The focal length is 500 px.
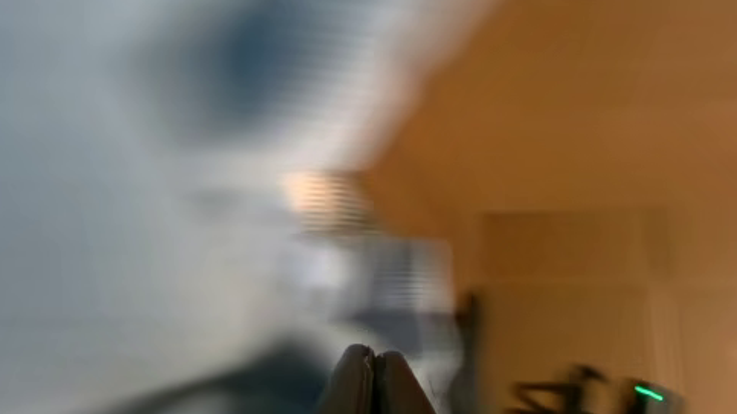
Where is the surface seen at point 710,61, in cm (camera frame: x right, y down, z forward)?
(35.5, -15.0, 50.0)

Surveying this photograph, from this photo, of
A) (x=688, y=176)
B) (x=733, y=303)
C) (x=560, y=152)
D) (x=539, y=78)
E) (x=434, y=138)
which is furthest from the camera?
(x=733, y=303)

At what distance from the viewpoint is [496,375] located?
122.4 cm

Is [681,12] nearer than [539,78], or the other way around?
[681,12]

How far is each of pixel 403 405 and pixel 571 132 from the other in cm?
75.8

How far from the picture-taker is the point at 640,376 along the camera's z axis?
112.2 centimetres

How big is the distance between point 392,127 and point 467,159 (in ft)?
1.397

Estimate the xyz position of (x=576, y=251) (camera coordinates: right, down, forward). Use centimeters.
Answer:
(51.7, 11.0, 122.8)

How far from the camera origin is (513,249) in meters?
1.281

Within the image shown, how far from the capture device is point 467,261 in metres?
0.931

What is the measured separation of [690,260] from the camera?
1.141 m

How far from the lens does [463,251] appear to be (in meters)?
0.872

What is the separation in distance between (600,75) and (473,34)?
173mm

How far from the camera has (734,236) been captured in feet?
3.674

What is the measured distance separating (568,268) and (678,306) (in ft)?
0.818

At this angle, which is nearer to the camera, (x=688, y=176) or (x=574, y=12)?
(x=574, y=12)

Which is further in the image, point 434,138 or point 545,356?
point 545,356

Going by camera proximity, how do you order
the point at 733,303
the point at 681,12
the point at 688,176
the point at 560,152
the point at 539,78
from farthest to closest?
the point at 733,303
the point at 688,176
the point at 560,152
the point at 539,78
the point at 681,12

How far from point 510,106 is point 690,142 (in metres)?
0.320

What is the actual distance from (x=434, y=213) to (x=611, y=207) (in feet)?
2.509

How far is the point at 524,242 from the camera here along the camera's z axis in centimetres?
127.4

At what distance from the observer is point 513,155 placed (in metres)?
0.882

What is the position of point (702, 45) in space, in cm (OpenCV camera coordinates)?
(32.4, -15.7, 46.8)
